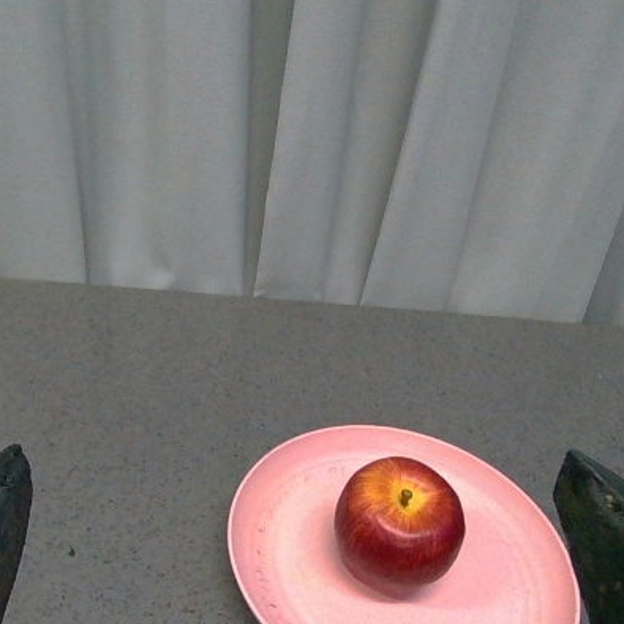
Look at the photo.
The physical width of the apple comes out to 76 millimeters.
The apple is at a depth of 375 millimeters.
